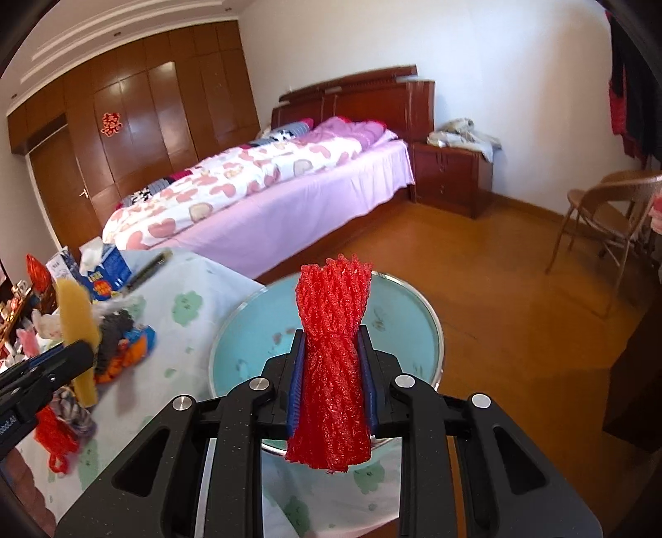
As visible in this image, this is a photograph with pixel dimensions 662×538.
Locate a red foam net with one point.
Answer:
[331,364]

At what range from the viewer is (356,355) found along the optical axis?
0.098 metres

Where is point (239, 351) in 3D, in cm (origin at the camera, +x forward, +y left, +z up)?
(27.0, 10.0, -9.1)

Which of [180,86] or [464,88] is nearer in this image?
[464,88]

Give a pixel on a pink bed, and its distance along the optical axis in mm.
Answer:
[265,195], 1116 mm

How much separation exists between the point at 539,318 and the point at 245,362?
112.0 centimetres

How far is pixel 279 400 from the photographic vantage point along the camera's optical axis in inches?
2.86

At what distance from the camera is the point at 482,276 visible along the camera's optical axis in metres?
1.081

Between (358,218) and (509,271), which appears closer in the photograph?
(509,271)

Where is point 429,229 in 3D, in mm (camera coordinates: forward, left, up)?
(1490, -632, 259)

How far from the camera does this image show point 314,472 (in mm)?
287

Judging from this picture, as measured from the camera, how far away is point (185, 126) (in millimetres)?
2619

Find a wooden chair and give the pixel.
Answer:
[608, 215]

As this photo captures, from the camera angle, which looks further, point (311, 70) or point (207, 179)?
point (311, 70)

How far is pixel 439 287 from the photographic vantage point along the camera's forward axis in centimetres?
108.7

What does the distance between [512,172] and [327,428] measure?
205.8 centimetres

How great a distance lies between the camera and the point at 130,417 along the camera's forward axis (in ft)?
0.501

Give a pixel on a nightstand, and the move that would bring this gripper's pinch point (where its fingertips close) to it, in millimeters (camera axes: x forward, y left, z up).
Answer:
[451,178], offset (1350, -824, 655)

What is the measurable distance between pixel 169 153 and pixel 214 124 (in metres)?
0.748

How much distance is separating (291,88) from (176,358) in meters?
3.290

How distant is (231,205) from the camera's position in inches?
41.52
